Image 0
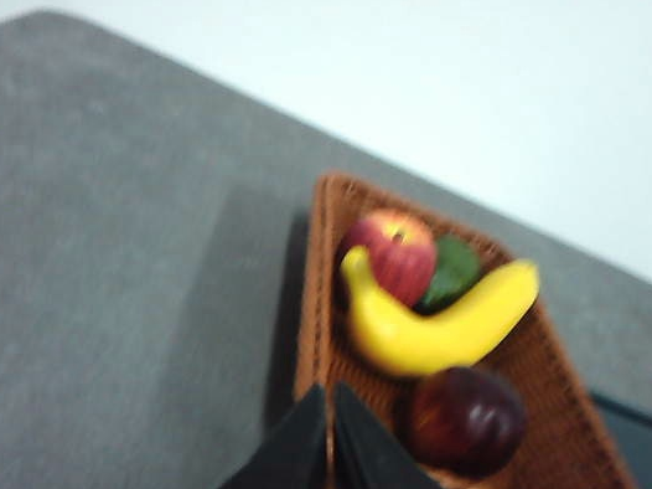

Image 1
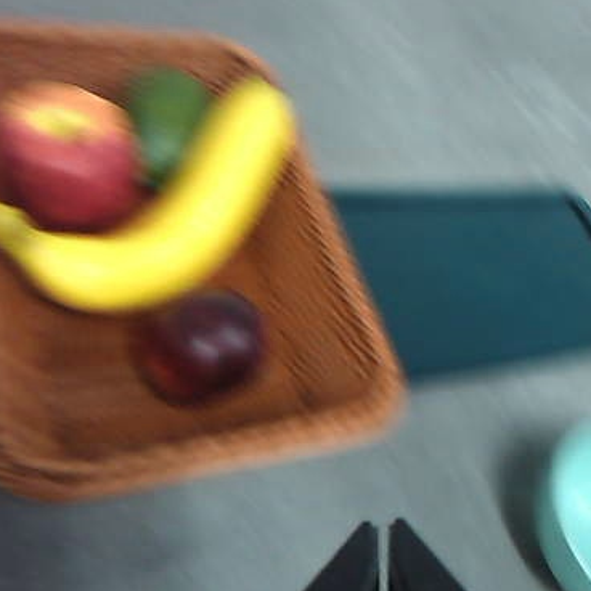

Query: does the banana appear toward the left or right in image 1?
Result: left
